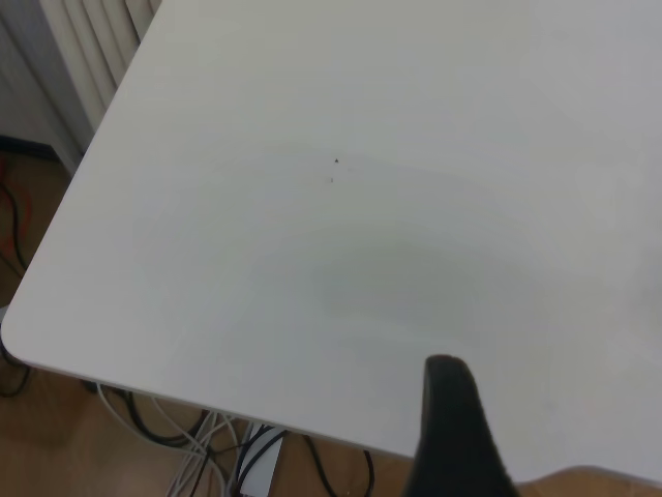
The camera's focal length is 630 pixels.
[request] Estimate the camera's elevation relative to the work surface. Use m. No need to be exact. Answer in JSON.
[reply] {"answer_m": 0.47}
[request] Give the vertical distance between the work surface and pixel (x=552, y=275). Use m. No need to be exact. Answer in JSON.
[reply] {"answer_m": 0.00}
